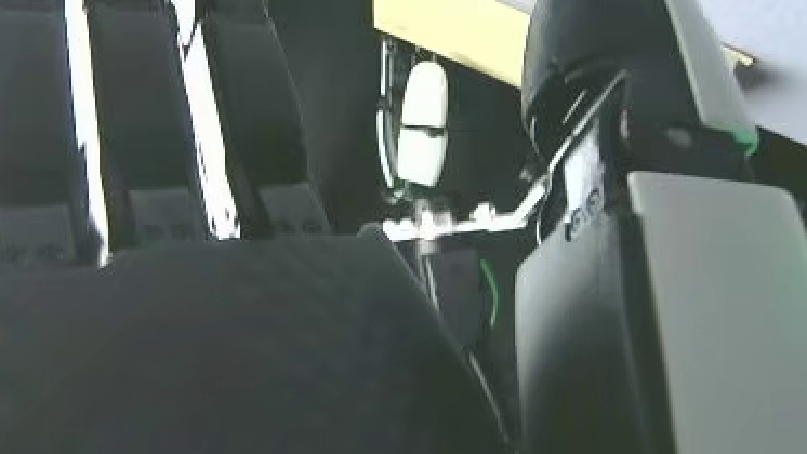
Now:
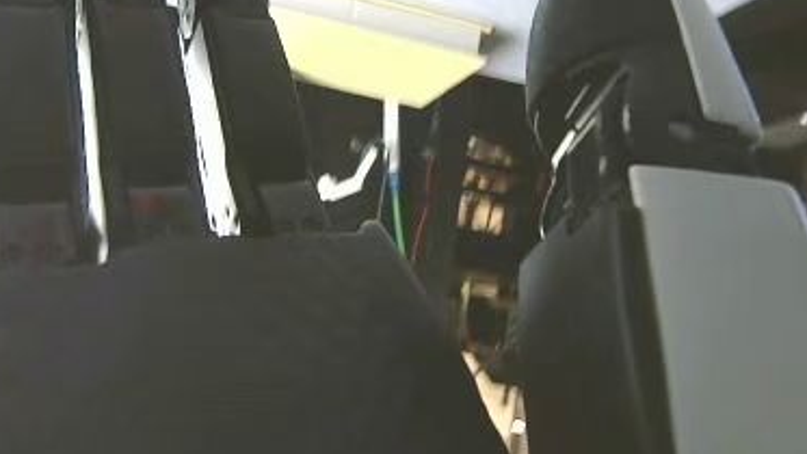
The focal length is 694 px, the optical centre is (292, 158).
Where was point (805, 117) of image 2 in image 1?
out of view
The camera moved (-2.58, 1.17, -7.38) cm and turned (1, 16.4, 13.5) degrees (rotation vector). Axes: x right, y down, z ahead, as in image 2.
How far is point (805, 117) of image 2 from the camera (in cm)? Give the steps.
In image 1: out of view, so can't triangulate
Estimated depth ≈ 100.2 cm
